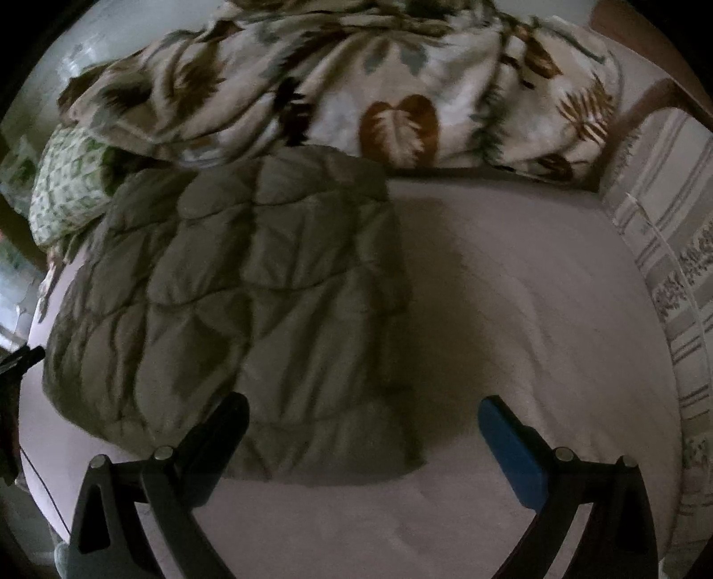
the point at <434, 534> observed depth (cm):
19.5
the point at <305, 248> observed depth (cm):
21.3
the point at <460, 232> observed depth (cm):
32.8
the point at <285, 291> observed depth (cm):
20.1
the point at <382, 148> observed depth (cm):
33.0
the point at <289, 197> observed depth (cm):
23.7
